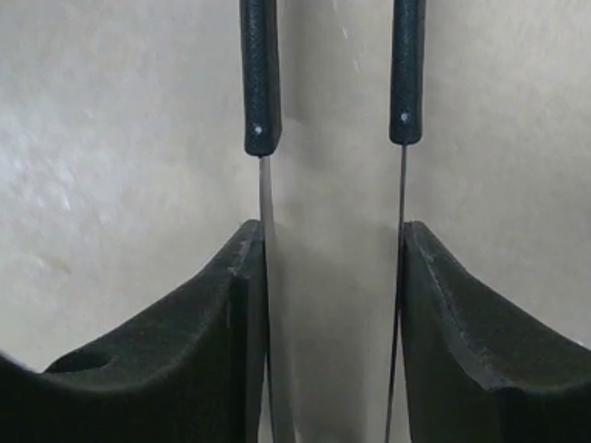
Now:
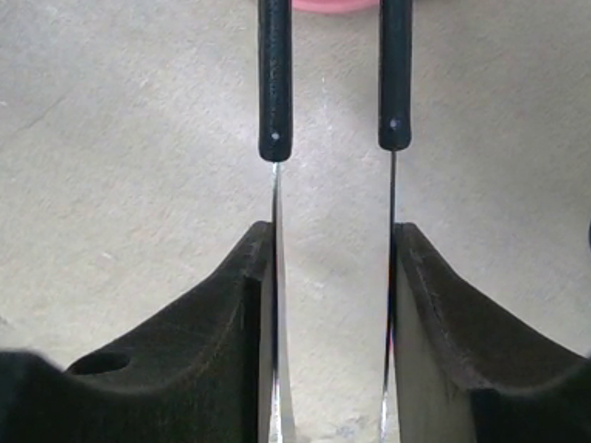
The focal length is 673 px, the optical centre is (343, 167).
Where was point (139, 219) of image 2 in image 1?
[97, 204]
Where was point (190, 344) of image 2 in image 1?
on the gripper
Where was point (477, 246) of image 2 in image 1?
[568, 189]
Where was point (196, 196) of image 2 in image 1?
[173, 159]
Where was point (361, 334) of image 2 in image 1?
hidden
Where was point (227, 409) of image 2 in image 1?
on the gripper
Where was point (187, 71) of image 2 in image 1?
out of view
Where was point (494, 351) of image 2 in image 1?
on the gripper
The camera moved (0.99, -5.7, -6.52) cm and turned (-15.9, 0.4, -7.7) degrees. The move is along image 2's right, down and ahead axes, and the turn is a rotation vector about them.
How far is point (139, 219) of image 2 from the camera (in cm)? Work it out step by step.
Match in image 1: (97, 204)
Lens distortion: small
Without the rotation = (97, 204) rotated by (15.9, -0.4, 7.7) degrees = (94, -20)
Disparity in y = -20 − 219 = -239 px
Pixels from centre = -20 − 167 = -187 px
Depth = (focal length × move down − pixels from centre × move ahead) / disparity = (673 × (-5.7) − (-187) × (-6.52)) / (-239) = (-3836.1 − 1219.24) / (-239) = -5055.34 / (-239) = 21.2 cm
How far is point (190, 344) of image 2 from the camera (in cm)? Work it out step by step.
Match in image 1: it moves with the camera, so can't triangulate
Depth by eye ≈ 8.1 cm
